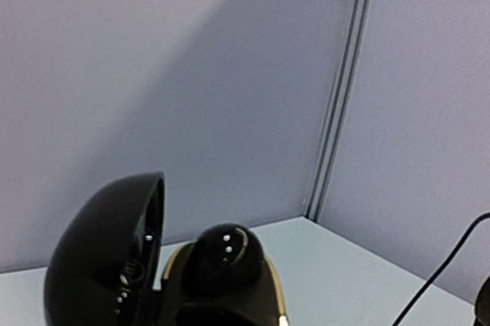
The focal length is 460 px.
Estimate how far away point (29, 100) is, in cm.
55.4
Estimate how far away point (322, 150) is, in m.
1.023
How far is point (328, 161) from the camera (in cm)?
102.5
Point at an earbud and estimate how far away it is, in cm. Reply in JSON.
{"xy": [224, 262], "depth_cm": 7.7}
